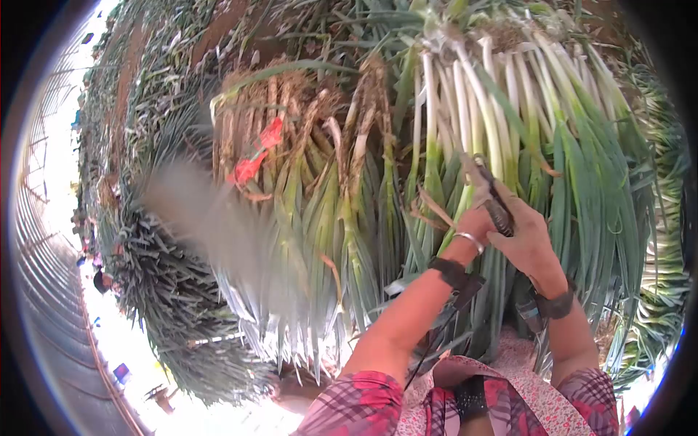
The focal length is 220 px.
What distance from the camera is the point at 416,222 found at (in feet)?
1.733

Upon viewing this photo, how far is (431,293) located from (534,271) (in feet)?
0.513

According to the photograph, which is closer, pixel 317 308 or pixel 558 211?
pixel 558 211

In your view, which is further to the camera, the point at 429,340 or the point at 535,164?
the point at 429,340

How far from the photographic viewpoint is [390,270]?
635 millimetres

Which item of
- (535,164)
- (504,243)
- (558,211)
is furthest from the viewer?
(535,164)

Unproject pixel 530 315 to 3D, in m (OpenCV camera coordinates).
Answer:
(0.261, 0.136, 0.242)

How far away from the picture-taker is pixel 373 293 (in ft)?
2.002

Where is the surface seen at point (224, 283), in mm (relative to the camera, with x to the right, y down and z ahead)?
(-417, 186, 601)

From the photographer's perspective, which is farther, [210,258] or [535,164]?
[210,258]

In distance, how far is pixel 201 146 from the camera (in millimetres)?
845

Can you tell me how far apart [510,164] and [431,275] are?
302mm

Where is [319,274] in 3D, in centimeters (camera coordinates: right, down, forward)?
(-10.0, 13.5, 59.0)

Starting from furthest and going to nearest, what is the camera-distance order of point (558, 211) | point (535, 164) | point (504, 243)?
point (535, 164)
point (558, 211)
point (504, 243)

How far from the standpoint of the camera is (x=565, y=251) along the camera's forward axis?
29.7 cm

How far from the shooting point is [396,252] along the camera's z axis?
0.643 metres

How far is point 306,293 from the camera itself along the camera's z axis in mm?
597

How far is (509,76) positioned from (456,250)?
1.407 feet

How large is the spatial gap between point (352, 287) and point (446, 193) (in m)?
0.343

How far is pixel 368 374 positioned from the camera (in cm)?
21.5

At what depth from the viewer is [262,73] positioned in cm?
45.4

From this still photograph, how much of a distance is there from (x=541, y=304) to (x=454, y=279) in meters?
0.154

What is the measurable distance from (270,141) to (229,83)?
287mm
